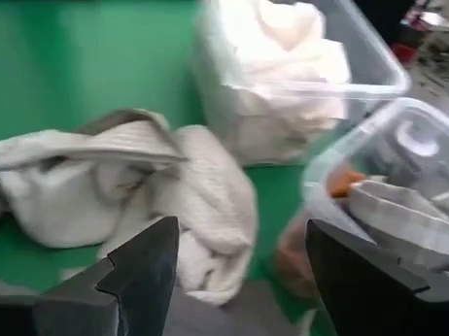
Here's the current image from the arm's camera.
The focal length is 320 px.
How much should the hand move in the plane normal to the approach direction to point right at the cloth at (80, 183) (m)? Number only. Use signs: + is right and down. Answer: [-0.124, 0.042]
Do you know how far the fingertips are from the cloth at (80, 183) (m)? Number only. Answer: 0.198
